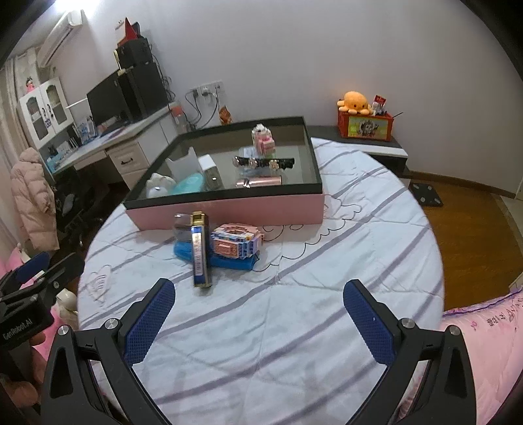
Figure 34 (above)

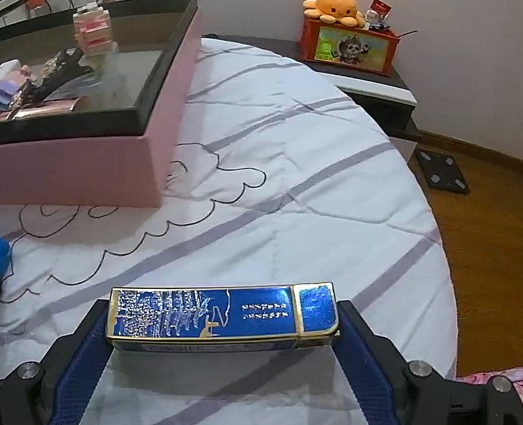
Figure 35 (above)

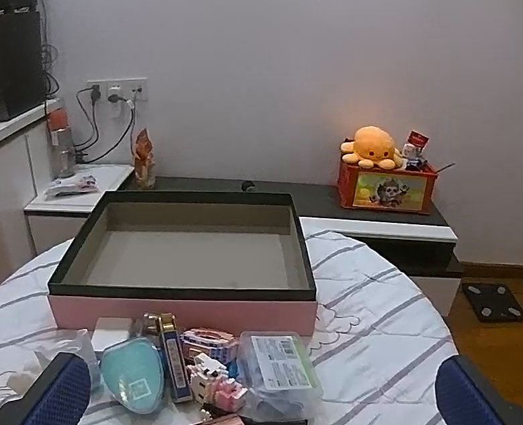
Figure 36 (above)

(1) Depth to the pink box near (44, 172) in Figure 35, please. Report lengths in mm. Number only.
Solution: 136
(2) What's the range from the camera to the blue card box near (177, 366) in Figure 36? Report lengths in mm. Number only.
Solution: 339
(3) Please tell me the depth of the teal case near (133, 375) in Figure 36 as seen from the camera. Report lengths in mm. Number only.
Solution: 322
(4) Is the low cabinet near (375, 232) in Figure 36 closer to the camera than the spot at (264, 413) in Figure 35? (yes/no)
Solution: no
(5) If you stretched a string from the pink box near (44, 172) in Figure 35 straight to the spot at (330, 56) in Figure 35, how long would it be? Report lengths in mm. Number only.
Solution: 1068
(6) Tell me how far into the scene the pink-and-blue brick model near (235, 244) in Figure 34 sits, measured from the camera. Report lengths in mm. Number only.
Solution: 194
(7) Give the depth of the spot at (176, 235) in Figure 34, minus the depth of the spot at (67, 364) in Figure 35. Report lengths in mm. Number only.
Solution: 173
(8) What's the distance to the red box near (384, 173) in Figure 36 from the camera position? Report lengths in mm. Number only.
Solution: 1347
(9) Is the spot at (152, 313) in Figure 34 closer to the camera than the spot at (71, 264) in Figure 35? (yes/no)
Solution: yes
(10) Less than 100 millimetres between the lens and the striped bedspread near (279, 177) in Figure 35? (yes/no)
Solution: no
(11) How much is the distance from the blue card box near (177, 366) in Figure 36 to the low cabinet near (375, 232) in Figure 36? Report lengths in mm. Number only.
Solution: 1036
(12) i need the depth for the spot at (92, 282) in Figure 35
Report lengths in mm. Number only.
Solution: 129
